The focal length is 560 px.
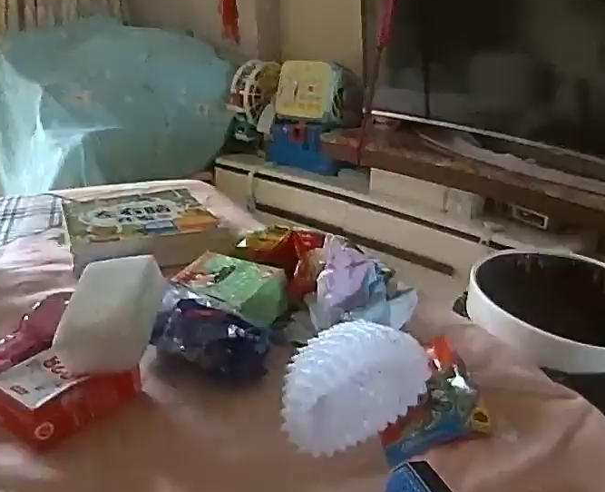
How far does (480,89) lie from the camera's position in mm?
1433

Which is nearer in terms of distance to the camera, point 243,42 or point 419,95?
point 419,95

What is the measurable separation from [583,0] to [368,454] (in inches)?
51.59

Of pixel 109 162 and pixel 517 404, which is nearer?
pixel 517 404

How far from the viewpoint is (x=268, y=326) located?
15.84 inches

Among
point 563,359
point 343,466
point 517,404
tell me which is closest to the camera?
point 343,466

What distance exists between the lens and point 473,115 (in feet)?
4.814

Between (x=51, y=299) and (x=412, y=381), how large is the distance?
0.793 feet

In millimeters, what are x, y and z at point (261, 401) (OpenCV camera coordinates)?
(-23, 95, 336)

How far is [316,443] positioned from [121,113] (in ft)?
5.511

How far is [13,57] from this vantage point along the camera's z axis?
6.227 feet

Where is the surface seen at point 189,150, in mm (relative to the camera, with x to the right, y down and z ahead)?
(-374, -327, 1858)

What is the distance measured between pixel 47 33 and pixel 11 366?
7.283 feet

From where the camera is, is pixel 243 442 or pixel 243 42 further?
pixel 243 42

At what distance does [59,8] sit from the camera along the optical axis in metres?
2.324

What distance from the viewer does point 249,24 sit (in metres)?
2.003

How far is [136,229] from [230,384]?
0.253 meters

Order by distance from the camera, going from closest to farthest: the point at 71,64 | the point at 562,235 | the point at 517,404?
the point at 517,404
the point at 562,235
the point at 71,64

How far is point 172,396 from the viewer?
33.2 cm

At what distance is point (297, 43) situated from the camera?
6.572 feet

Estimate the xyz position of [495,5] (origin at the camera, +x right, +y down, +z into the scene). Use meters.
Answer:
(0.541, -0.624, 1.327)

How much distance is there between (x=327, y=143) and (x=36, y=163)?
3.172ft

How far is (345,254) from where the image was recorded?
38.0cm
